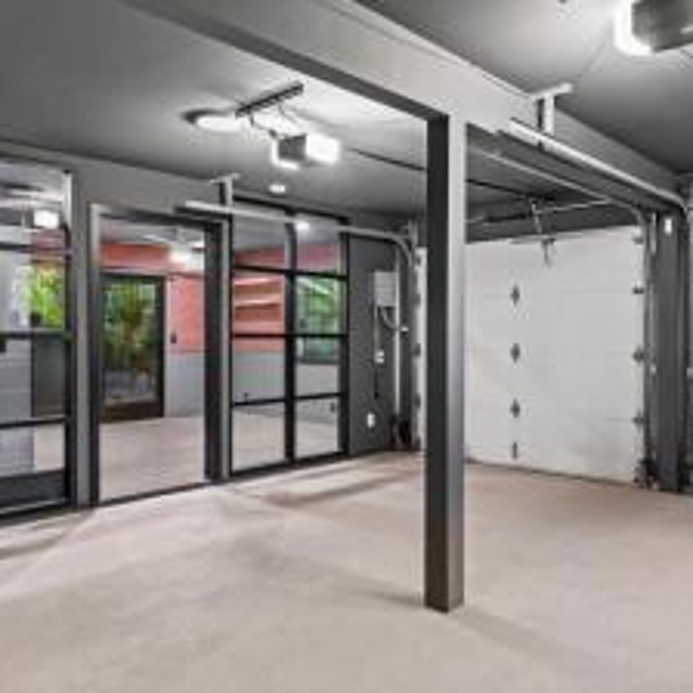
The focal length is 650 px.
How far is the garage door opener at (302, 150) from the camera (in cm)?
370.6
